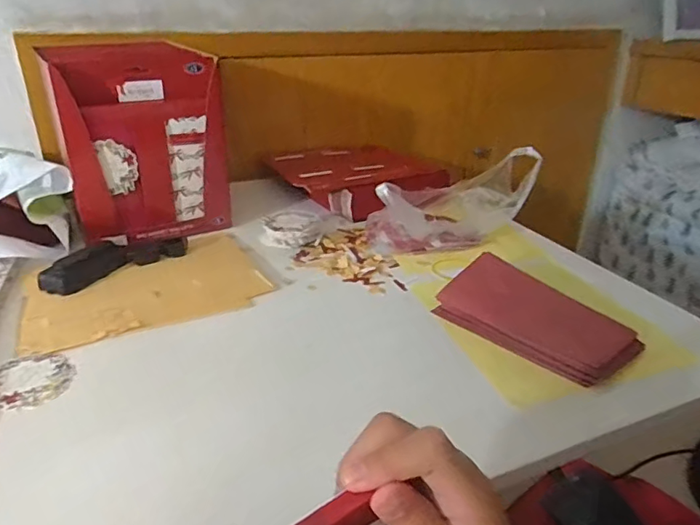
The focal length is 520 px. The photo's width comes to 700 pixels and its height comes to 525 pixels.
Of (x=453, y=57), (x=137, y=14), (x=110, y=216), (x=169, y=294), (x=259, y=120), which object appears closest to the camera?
(x=169, y=294)

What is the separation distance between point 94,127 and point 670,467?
124.0cm

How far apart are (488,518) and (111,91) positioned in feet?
2.060

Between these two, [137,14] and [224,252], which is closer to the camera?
[224,252]

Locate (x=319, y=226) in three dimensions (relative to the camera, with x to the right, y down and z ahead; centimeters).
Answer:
(-4.5, -5.2, 75.0)

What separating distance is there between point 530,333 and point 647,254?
3.459ft

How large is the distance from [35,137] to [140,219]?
10.93 inches

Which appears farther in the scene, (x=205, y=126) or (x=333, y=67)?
(x=333, y=67)

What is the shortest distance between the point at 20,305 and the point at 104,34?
0.472 m

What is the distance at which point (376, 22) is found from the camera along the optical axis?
1.031 m

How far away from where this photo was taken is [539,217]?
60.59 inches

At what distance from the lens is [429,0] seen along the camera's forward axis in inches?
41.34

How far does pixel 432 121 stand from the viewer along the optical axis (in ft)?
3.942

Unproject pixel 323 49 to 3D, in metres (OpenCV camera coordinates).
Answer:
(-0.052, -0.420, 1.017)

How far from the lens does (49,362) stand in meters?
0.485

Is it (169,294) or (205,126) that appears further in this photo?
(205,126)

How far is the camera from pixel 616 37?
3.958 ft

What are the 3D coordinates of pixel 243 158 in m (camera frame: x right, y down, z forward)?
(-0.218, -0.214, 1.051)

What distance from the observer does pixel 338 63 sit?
1010mm

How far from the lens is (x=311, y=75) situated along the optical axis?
1012 millimetres

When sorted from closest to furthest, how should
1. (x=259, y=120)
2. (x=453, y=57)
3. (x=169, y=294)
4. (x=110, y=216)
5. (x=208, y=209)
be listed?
(x=169, y=294) < (x=110, y=216) < (x=208, y=209) < (x=259, y=120) < (x=453, y=57)

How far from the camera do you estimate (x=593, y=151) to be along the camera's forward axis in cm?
143.0

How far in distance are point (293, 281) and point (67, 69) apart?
358mm
